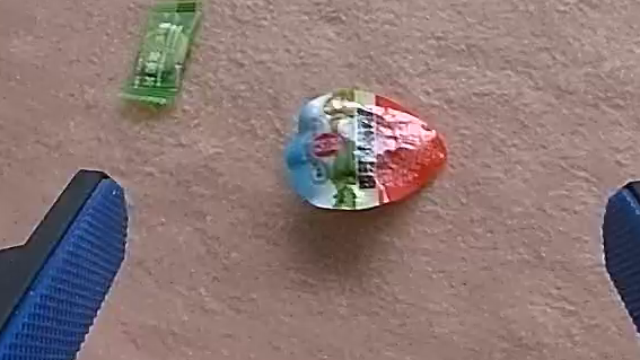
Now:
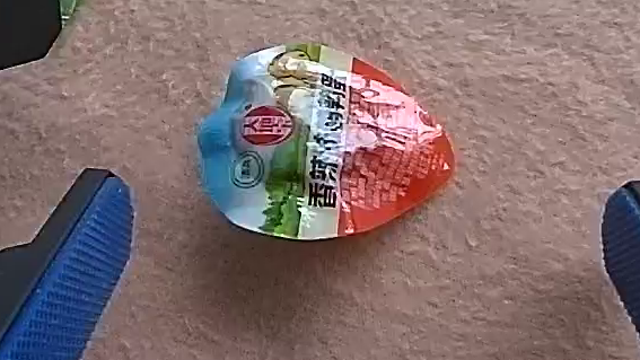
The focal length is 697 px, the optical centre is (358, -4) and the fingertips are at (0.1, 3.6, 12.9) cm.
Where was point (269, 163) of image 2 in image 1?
[332, 167]
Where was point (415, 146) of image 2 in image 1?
[421, 145]
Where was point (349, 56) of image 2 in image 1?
[373, 94]
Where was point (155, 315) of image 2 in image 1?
[268, 274]
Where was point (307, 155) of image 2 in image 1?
[354, 159]
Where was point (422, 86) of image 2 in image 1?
[422, 106]
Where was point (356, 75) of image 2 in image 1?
[378, 105]
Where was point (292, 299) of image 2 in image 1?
[355, 248]
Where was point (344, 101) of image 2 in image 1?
[372, 123]
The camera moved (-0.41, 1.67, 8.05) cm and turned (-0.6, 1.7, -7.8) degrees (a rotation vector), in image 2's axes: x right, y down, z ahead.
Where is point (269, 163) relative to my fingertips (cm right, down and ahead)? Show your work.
In image 1: (332, 167)
Lens distortion: too large to triangulate
Depth by eye ≈ 12.2 cm
Right of the camera = (x - centre x) × depth / focal length = (269 - 358) × 12.2 / 697 = -1.6 cm
Down from the camera = (y - centre y) × depth / focal length = (163 - (-4)) × 12.2 / 697 = 2.9 cm
From the fingertips = (right, down, depth) - fingertips = (-1.6, 2.9, 12.2) - (0.1, 3.6, 12.9) = (-1.7, -0.7, -0.7) cm
Between the fingers? yes
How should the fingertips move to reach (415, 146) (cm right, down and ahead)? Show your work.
In image 1: (421, 145)
Lens distortion: small
Without the rotation = (421, 145) rotated by (0.6, -1.7, 7.8) degrees = (380, 143)
Shift in x = 380 - 415 = -35 px
Pixels from centre = 380 - 358 = 22 px
Depth = (focal length × move right - pixels from centre × move ahead) / shift = (697 × (-0.41) - 22 × 8.05) / (-35) = (-285.77 - 177.1) / (-35) = -462.87 / (-35) = 13.2 cm
Right of the camera = (x - centre x) × depth / focal length = (415 - 358) × 13.2 / 697 = 1.1 cm
Down from the camera = (y - centre y) × depth / focal length = (146 - (-4)) × 13.2 / 697 = 2.8 cm
From the fingertips = (right, down, depth) - fingertips = (1.1, 2.8, 13.2) - (0.1, 3.6, 12.9) = (1.0, -0.8, 0.3) cm
Between the fingers? yes
